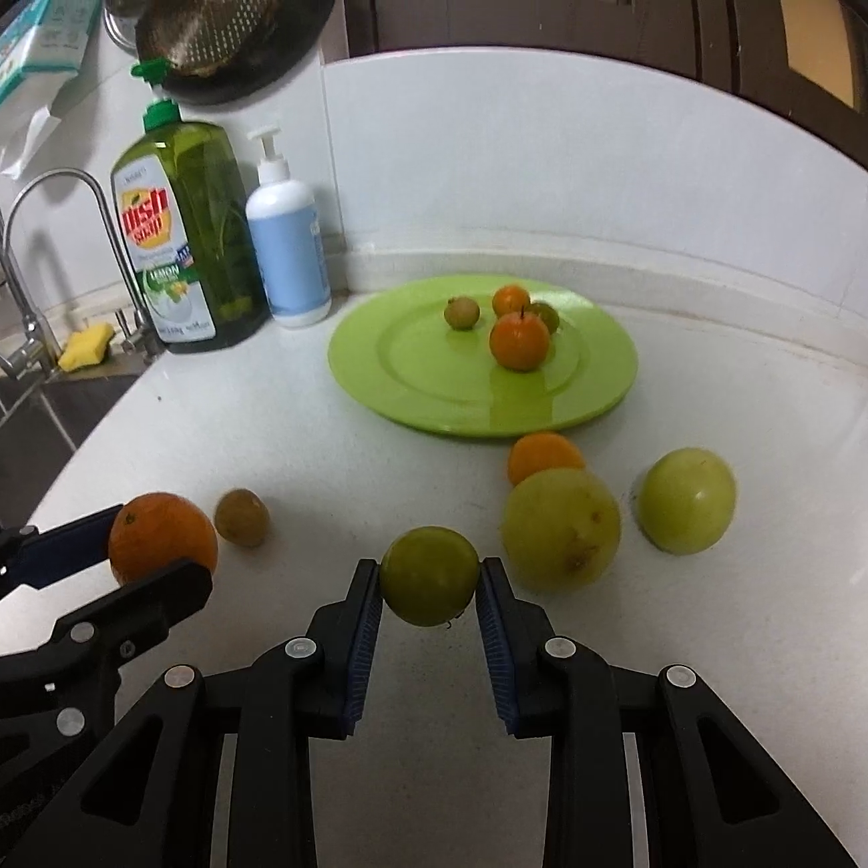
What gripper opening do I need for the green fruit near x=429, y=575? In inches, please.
1.1 inches

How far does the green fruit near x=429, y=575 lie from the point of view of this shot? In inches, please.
4.2 inches

